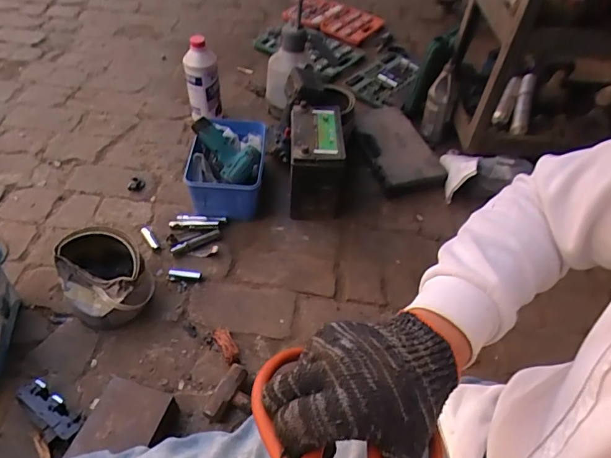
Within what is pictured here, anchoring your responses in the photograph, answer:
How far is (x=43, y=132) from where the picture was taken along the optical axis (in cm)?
112.7

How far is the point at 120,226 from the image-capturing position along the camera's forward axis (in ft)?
3.224

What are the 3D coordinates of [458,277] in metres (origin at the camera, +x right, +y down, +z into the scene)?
(0.116, 0.037, 0.333)

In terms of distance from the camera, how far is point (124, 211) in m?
1.025

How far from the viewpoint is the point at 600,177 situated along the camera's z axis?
1.077 feet

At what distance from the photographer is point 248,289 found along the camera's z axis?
943mm

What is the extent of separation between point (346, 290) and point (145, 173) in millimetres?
573

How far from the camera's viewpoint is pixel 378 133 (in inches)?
49.39

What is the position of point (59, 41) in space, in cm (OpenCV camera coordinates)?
(-73.6, -56.3, 131.5)

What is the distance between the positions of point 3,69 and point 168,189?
0.650 meters

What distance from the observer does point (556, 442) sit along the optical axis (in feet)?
0.896

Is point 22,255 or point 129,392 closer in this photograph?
point 129,392

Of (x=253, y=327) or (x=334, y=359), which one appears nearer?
(x=334, y=359)

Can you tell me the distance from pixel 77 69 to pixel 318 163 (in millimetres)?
797

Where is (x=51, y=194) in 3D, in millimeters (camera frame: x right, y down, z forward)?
(-595, -81, 1030)

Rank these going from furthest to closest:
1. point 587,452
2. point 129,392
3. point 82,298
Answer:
point 82,298, point 129,392, point 587,452

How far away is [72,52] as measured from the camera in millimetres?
1287

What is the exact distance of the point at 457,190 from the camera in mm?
1313

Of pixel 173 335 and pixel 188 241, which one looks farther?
pixel 188 241

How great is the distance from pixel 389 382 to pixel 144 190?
3.066 feet

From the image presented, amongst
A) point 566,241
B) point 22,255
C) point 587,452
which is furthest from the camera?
point 22,255

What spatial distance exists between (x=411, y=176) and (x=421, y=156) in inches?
2.88

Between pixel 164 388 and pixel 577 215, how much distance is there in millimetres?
735
